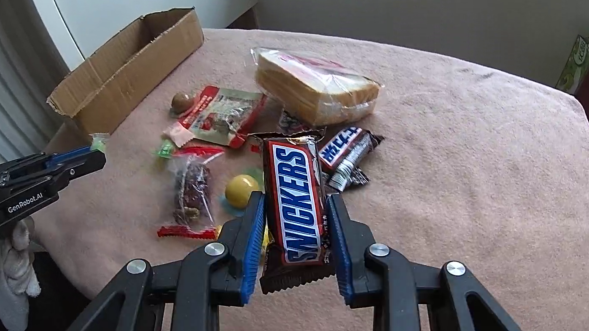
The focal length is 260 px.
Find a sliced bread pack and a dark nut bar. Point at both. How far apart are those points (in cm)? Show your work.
Sliced bread pack: at (317, 87), depth ≈ 20.3 cm
Dark nut bar: at (191, 193), depth ≈ 19.2 cm
Gap across the image ≈ 13.0 cm
Depth gap = 20.3 − 19.2 = 1.1 cm
Straight-line distance = √(gap across the image² + depth gap²) = √(13.0² + 1.1²) = 13.0 cm
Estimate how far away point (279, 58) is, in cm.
23.4
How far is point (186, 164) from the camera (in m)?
0.205
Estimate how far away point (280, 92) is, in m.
0.232
